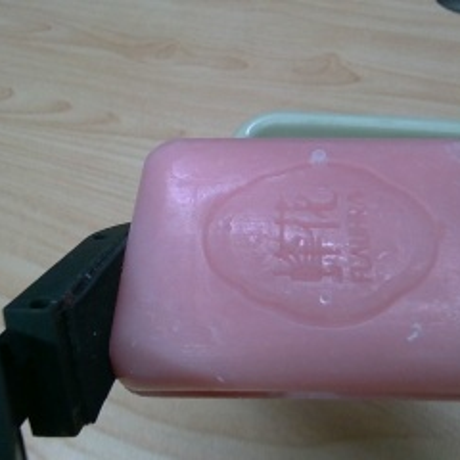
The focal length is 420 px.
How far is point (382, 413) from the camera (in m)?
0.148
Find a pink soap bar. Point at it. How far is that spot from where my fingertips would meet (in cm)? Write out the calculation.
Where the fingertips would meet: at (312, 254), depth ≈ 11.2 cm
Pink soap bar: at (322, 276), depth ≈ 7.2 cm
Ahead = object depth - fingertip depth = 7.2 - 11.2 = -4.0 cm
Right of the fingertips ≈ -0.1 cm
Down from the fingertips ≈ 0.2 cm
Distance = sqrt(ahead^2 + right^2 + down^2) = sqrt((-4.0)^2 + (-0.1)^2 + 0.2^2) = 4.0 cm
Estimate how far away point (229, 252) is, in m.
0.075
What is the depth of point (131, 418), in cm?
16.0
